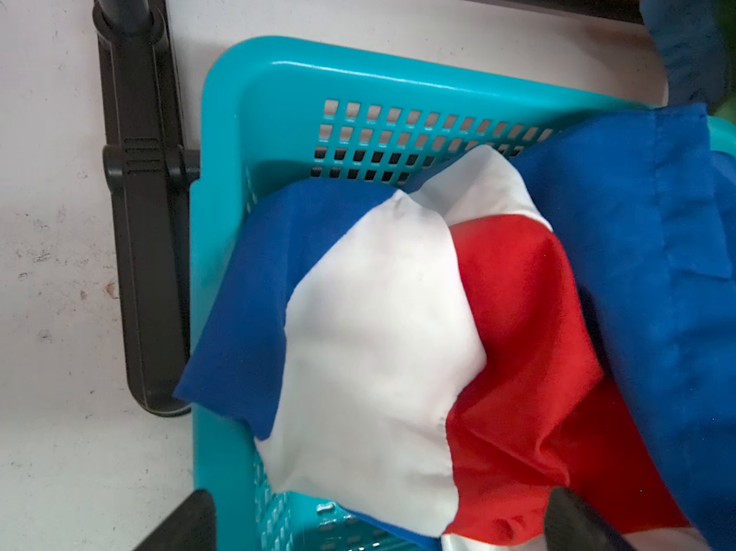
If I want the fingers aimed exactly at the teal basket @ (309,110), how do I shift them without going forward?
left by 0.033 m, up by 0.074 m

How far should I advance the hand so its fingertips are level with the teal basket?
0.135 m

